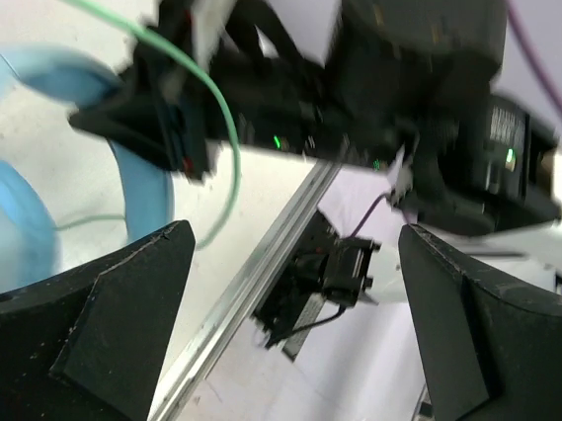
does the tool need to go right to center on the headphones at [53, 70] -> no
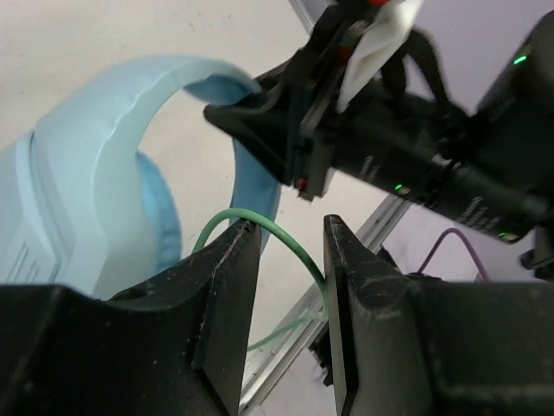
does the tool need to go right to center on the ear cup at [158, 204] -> no
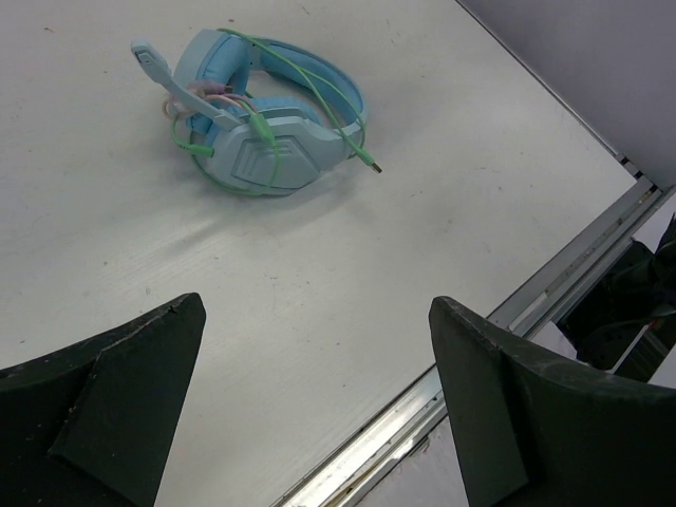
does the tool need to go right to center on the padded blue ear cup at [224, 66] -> no
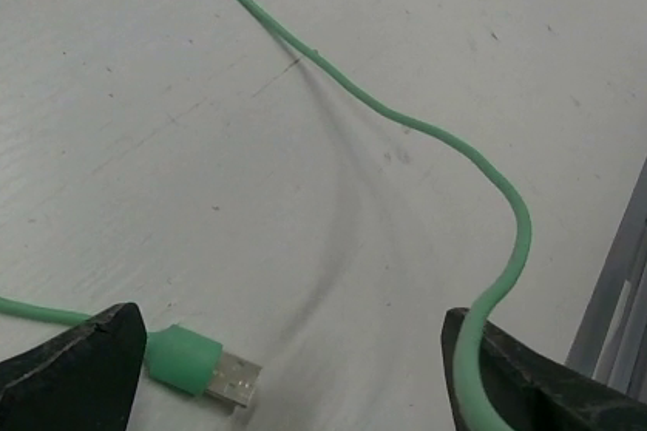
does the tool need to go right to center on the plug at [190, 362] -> no
